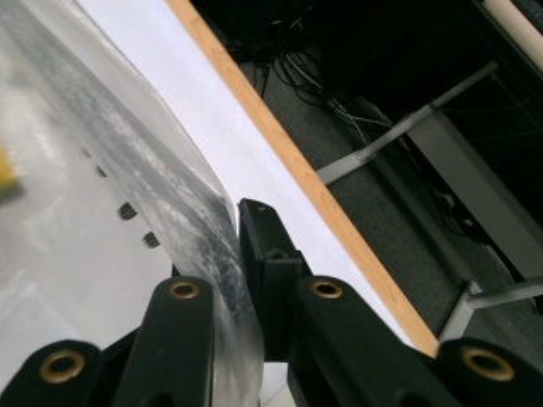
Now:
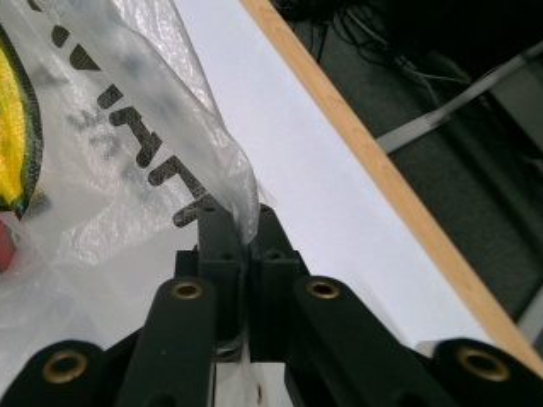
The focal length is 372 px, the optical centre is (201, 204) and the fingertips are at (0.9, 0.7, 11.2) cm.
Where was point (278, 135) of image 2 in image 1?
[230, 161]
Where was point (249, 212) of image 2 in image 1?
[230, 213]
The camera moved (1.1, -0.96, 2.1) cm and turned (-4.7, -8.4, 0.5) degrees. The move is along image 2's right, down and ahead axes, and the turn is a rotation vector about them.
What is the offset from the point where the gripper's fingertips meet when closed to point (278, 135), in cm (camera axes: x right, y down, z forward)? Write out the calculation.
In image 1: (230, 161)
Lens distortion: small
Corrected for the turn = (230, 161) rotated by (4.7, 8.4, -0.5) degrees = (286, 128)
Parallax in x = 286 - 278 = 8 px, too small to triangulate
Depth by eye ≈ 30.9 cm
Right of the camera = (x - centre x) · depth / focal length = (278 - 201) · 30.9 / 372 = 6.4 cm
Down from the camera = (y - centre y) · depth / focal length = (135 - 204) · 30.9 / 372 = -5.7 cm
Offset = (right, down, depth) - fingertips = (6.4, -5.7, 30.9) - (0.9, 0.7, 11.2) = (5.5, -6.4, 19.7) cm
Between the fingers? no
